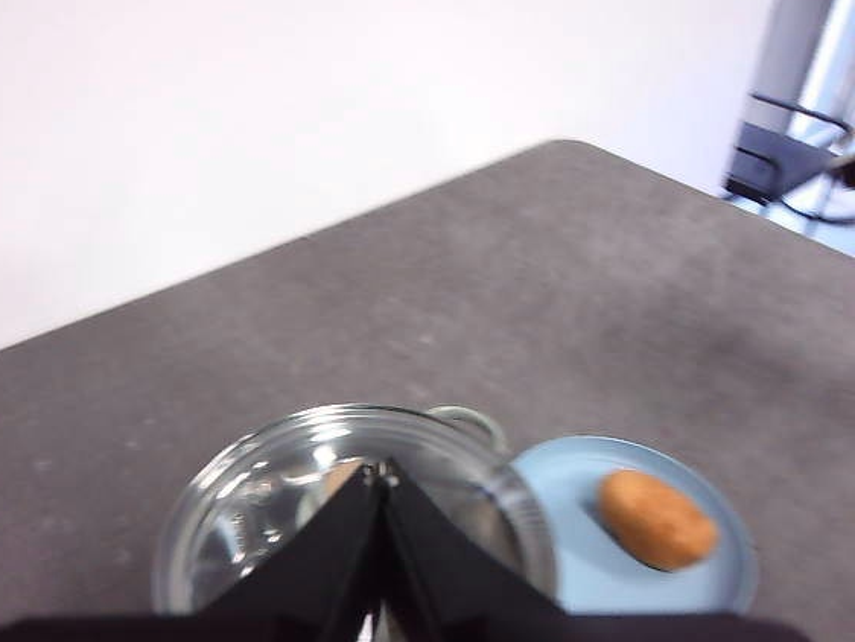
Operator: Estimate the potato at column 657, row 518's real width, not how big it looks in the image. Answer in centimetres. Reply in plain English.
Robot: That'd be about 6.5 centimeters.
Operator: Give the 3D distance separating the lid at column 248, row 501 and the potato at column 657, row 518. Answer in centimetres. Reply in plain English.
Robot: Around 31.1 centimeters.
